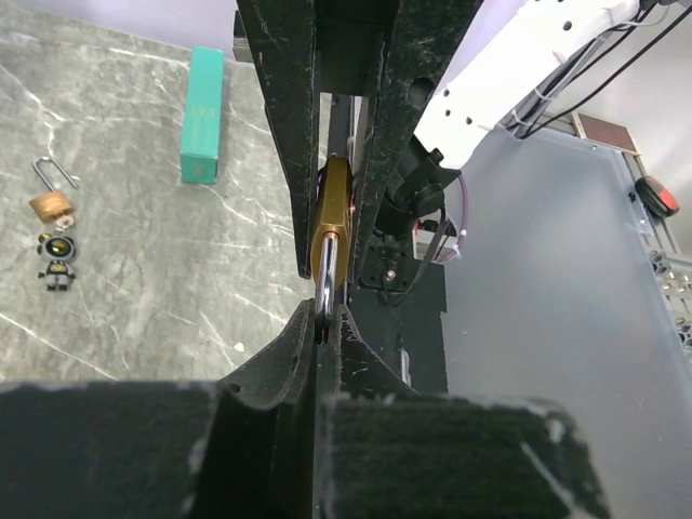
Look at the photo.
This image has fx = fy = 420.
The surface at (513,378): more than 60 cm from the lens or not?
No
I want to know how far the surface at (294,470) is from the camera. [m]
Roughly 0.064 m.
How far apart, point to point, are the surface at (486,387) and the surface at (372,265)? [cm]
Approximately 18.9 cm.
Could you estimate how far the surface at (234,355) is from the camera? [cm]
Depth: 41.8 cm.
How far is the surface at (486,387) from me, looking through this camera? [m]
It's roughly 0.476 m from the lens.
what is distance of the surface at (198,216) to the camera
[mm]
Roughly 481 mm.
